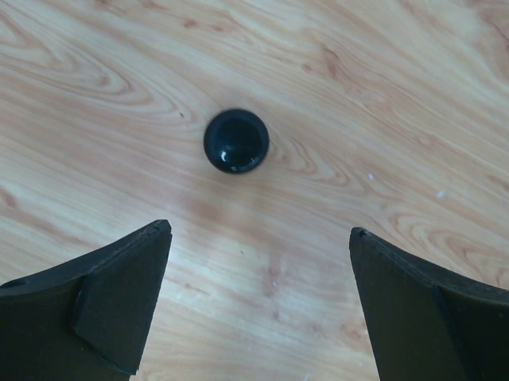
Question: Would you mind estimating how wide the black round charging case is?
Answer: 4.9 cm

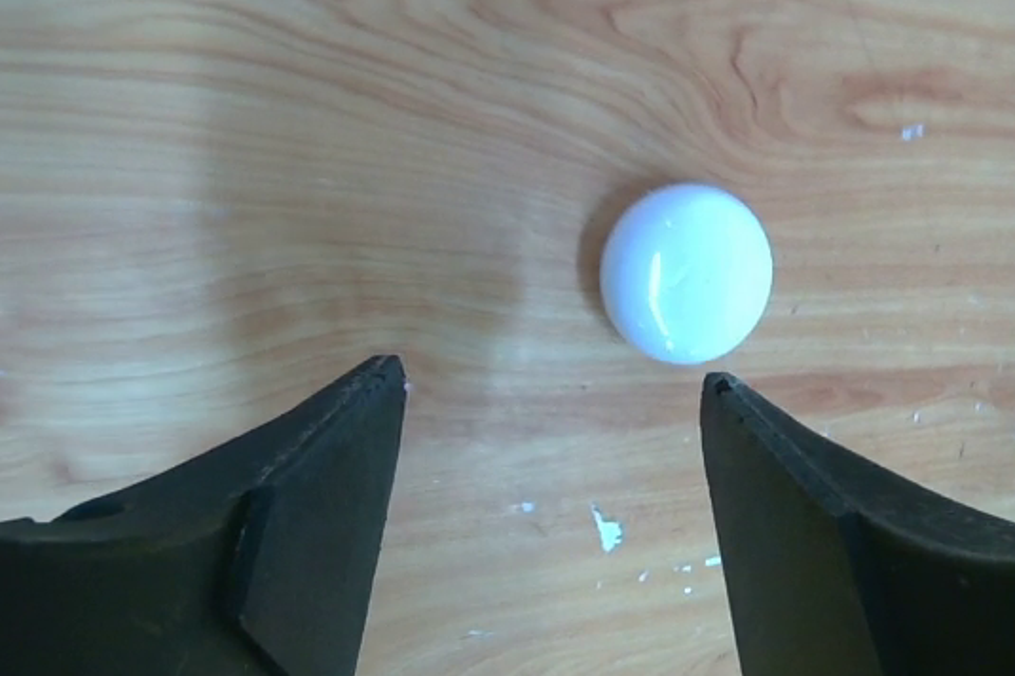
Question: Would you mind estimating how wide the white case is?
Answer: 4.9 cm

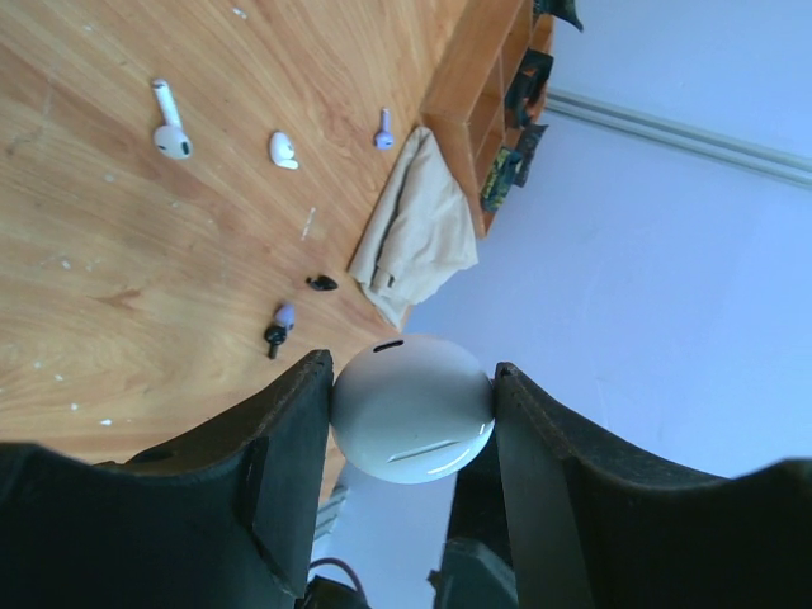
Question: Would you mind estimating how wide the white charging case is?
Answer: 4.6 cm

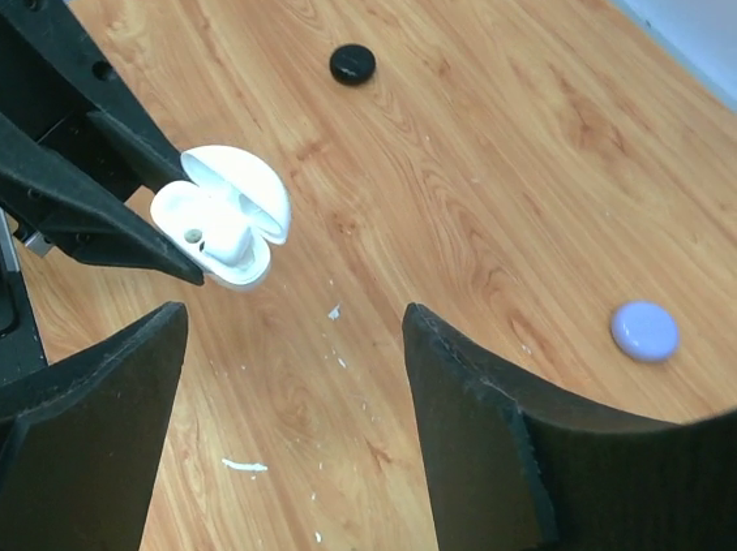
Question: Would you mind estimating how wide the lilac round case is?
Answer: 5.0 cm

